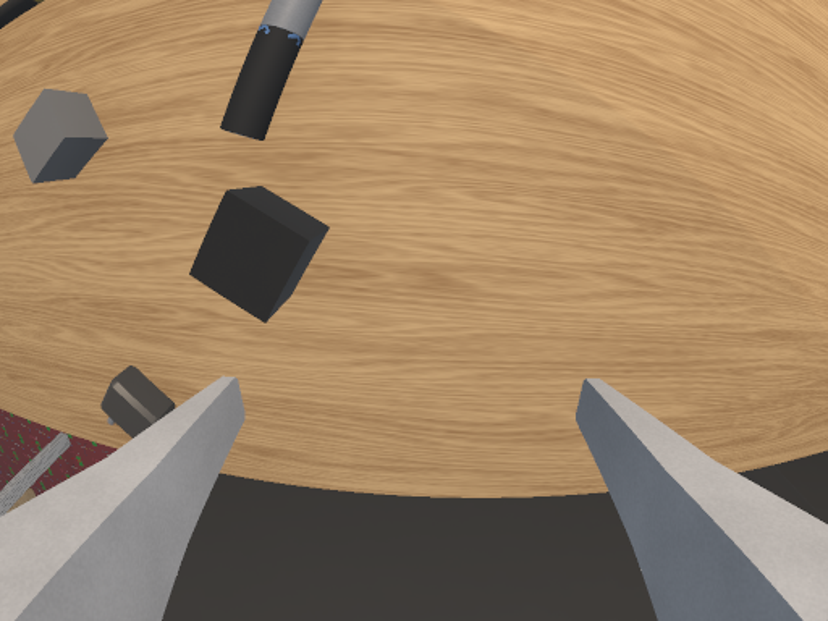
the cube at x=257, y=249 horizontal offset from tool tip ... 0.050 m left
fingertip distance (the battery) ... 0.122 m
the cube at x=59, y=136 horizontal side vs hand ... left
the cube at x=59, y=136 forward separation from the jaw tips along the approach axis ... 0.039 m
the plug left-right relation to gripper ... left
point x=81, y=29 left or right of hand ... left
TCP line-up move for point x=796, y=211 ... 0.212 m right, then 0.059 m up
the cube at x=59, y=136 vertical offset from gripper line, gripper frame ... 0.088 m up
